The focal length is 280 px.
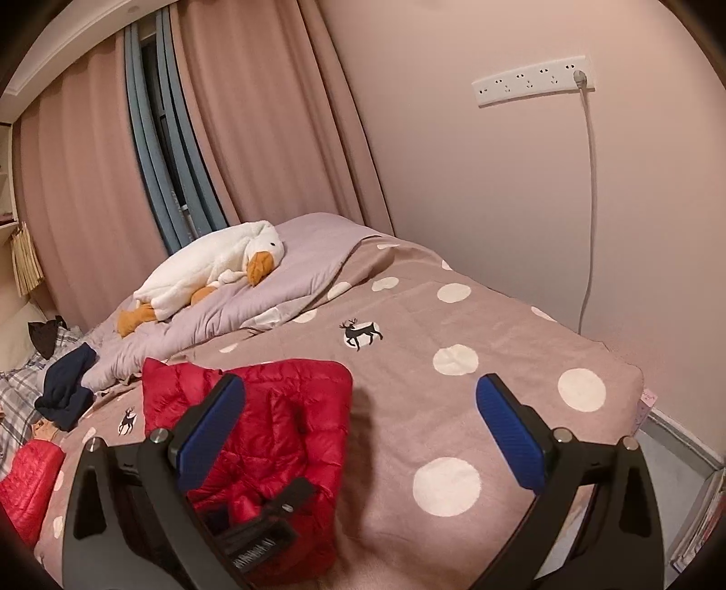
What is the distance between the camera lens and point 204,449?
0.231 feet

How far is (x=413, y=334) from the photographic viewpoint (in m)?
0.46

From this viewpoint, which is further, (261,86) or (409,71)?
(261,86)

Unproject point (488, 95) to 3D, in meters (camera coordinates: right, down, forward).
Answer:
(0.379, -0.592, 0.603)

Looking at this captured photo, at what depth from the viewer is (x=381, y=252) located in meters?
0.73

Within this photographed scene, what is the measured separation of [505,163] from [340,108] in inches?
42.42

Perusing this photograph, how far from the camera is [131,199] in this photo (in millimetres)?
1065

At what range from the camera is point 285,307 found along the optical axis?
66.2cm

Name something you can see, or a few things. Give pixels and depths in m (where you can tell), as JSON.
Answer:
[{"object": "white plush goose", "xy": [213, 277], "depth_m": 0.800}, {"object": "red jacket", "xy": [272, 431]}, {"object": "bed", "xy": [454, 409], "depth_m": 0.307}, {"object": "lilac quilt", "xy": [309, 268], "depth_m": 0.773}, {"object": "dark navy garment", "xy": [68, 386]}]

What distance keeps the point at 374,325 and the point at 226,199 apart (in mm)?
1184

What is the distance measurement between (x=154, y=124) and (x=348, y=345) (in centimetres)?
164.7

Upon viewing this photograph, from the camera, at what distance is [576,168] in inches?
18.97

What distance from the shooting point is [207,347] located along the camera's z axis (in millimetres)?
608

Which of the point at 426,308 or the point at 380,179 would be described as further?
the point at 380,179

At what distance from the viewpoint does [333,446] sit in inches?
9.04

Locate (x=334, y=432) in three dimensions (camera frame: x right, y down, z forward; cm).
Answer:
(-2.6, 13.2, 24.4)

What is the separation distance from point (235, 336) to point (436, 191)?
98.7 centimetres

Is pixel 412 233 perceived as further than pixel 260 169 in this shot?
Yes
